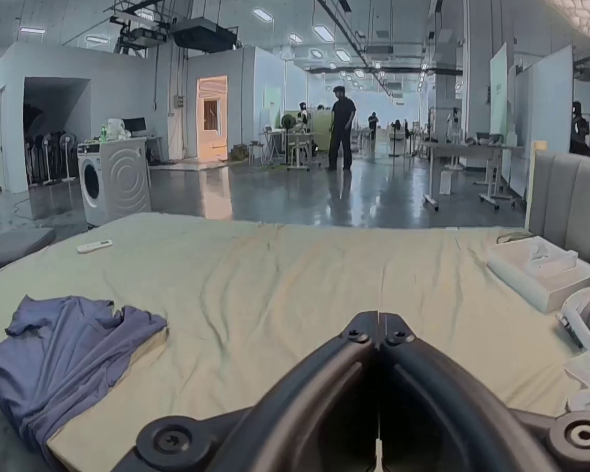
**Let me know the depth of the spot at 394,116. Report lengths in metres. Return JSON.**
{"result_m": 6.10}

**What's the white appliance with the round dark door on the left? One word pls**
washer

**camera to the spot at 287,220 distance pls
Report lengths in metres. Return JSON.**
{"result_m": 3.06}

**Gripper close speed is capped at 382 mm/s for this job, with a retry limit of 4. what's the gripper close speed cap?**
382 mm/s

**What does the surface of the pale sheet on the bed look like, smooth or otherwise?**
wrinkled, with creases

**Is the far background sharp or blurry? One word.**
blurry

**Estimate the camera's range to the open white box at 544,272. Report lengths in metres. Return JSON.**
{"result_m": 0.55}

